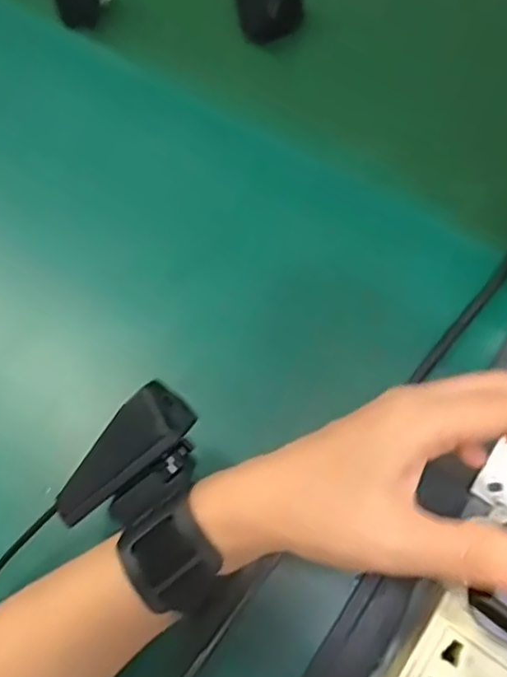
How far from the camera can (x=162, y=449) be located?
10.02 inches

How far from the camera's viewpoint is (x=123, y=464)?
0.262m

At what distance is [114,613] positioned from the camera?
25.9 centimetres

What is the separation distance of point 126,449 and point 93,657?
0.295 feet

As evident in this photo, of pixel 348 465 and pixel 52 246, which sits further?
pixel 52 246

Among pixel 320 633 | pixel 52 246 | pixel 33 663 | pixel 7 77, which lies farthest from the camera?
pixel 52 246

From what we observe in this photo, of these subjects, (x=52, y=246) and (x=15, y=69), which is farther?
(x=52, y=246)

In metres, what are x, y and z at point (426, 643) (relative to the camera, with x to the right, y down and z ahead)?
(0.076, 0.133, 0.267)

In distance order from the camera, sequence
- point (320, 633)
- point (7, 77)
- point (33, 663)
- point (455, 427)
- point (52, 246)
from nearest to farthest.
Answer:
point (455, 427), point (33, 663), point (320, 633), point (7, 77), point (52, 246)

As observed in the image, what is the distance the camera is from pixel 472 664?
264mm

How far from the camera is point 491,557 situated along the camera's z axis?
0.198m

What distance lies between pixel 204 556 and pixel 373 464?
74mm

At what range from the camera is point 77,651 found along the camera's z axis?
0.258 m

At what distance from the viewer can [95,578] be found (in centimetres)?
25.5

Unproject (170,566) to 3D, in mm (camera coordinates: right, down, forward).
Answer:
(-32, 87, 233)

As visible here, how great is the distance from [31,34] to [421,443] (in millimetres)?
640

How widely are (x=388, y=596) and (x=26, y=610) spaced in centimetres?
16.9

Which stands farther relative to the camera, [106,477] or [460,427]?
[106,477]

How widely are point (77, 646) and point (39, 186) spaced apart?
0.717 meters

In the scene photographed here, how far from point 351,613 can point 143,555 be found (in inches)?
4.78

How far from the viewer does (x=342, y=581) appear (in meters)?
0.304

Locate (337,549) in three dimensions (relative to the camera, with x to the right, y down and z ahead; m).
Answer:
(0.029, 0.074, 0.214)

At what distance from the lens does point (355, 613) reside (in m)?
0.299
